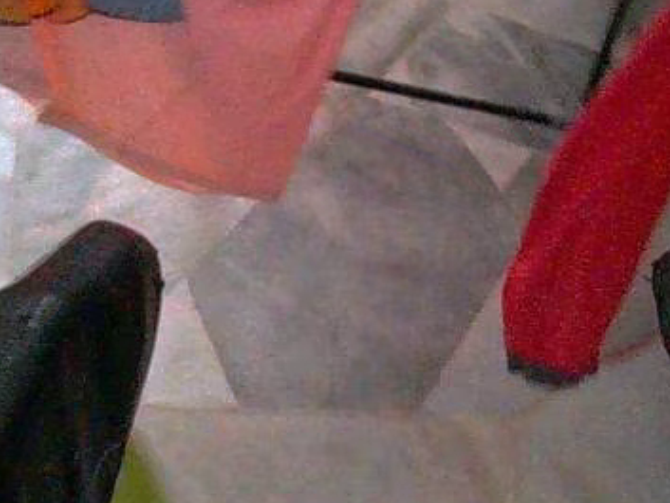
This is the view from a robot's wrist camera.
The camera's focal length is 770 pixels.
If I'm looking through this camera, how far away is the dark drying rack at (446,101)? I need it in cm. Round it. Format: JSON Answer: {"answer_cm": 110}
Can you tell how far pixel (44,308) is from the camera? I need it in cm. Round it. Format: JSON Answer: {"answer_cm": 8}
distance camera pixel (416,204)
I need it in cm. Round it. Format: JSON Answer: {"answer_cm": 98}
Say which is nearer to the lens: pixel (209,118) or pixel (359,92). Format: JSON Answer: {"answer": "pixel (209,118)"}
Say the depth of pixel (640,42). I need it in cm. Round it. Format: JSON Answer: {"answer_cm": 43}
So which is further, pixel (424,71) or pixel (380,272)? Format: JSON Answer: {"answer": "pixel (424,71)"}
